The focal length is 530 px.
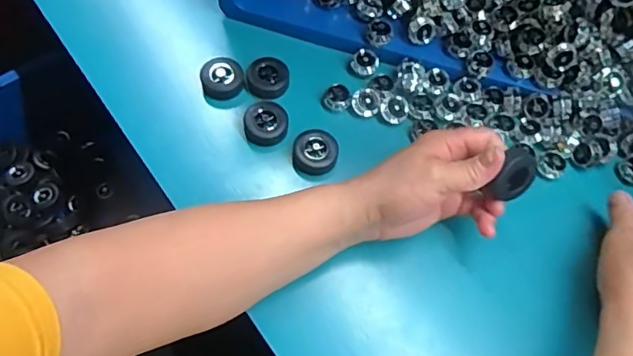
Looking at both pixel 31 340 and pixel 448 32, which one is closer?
pixel 31 340

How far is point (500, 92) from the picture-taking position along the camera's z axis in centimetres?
48.7

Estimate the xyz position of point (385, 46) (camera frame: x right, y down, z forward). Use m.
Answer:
(0.064, -0.122, 0.493)

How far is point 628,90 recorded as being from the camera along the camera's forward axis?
0.48 meters

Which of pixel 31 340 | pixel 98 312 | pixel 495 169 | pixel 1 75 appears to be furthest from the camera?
pixel 1 75

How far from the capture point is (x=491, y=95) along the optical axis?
1.601ft

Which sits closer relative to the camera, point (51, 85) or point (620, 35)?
point (620, 35)

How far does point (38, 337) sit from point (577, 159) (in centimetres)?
43.0

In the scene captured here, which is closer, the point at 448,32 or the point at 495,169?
the point at 495,169

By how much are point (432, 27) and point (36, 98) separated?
513 mm

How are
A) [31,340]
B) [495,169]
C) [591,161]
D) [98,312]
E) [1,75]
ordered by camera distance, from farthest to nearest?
[1,75] > [591,161] > [495,169] > [98,312] > [31,340]

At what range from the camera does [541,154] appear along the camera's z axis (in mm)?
466

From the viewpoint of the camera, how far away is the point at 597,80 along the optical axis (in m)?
0.47

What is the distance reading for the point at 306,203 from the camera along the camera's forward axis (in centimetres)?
38.1

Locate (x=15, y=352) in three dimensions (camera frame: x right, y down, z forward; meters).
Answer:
(-0.157, 0.091, 0.278)

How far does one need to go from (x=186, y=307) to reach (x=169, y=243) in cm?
4.5

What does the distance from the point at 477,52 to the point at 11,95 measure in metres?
0.57

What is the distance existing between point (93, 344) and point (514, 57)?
415mm

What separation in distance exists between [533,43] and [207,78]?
11.66 inches

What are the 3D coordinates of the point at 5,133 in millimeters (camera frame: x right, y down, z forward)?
(-417, -59, 711)

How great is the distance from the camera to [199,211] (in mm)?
375

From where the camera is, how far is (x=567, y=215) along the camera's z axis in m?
0.45

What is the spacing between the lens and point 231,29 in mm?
522
